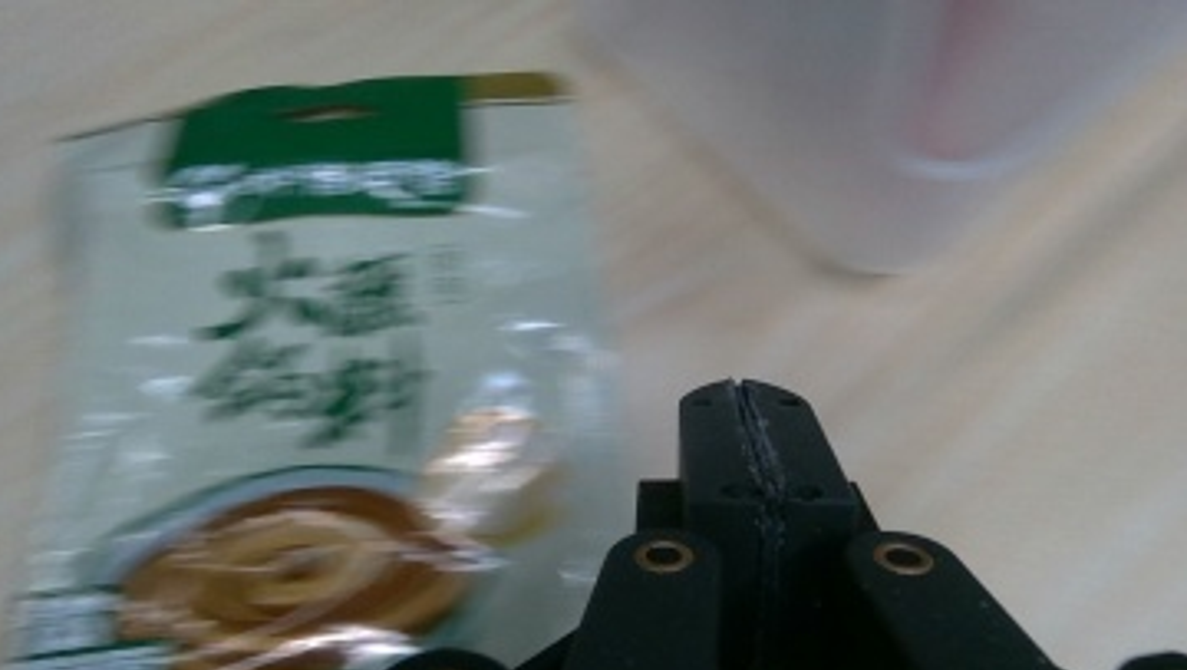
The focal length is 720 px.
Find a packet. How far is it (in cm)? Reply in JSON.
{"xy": [400, 358], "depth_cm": 16.8}
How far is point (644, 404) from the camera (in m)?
0.167
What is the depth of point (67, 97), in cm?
20.0
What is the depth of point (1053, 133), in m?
0.199
